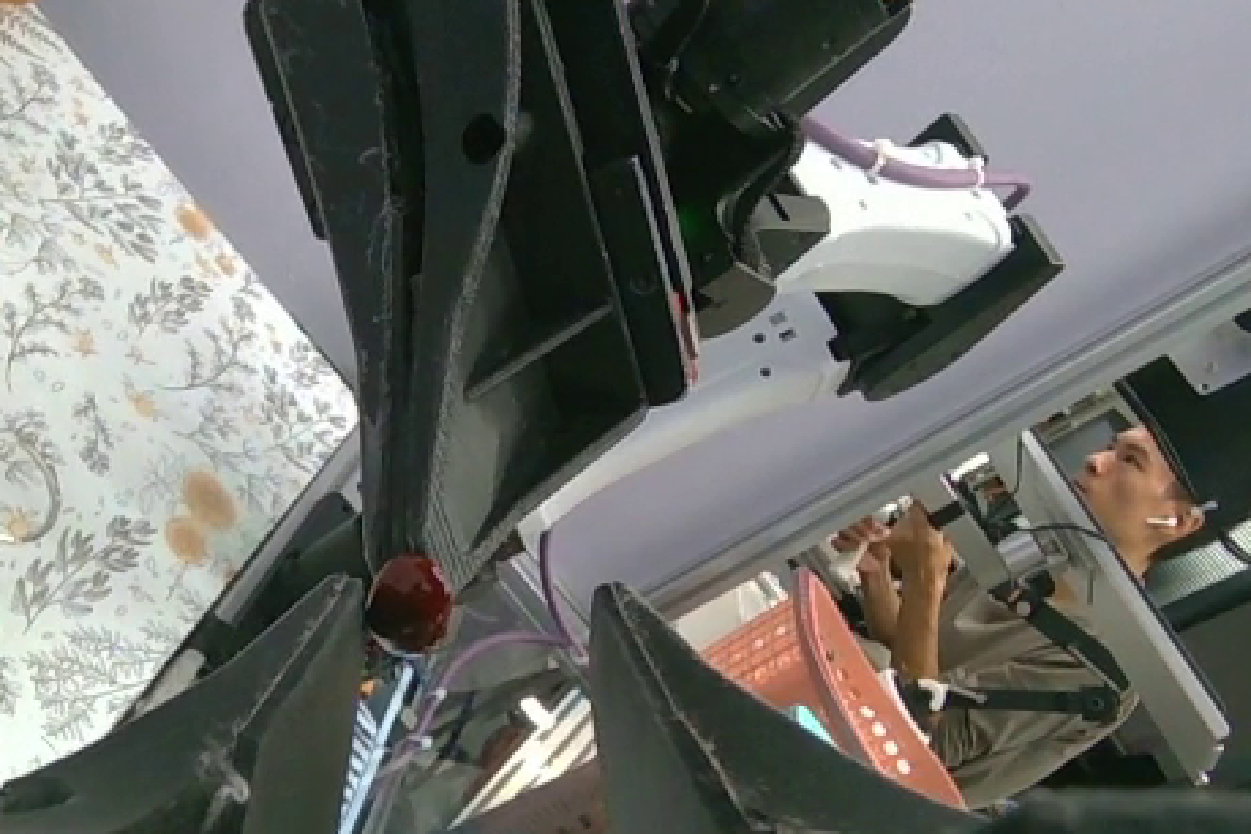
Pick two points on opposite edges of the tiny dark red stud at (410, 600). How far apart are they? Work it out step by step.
Real span: about 1.4 cm
Edges: (410, 554), (410, 652)
Span in pixels = 652 - 554 = 98 px
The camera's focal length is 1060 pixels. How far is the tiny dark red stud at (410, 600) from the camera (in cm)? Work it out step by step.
Depth = focal length * real span / span in pixels = 1060 * 1.4 / 98 = 15.1 cm
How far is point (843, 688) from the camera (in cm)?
86.4
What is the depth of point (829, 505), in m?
0.85
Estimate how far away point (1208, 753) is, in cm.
86.8
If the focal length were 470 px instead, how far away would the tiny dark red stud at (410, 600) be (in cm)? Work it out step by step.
Depth = focal length * real span / span in pixels = 470 * 1.4 / 98 = 6.7 cm
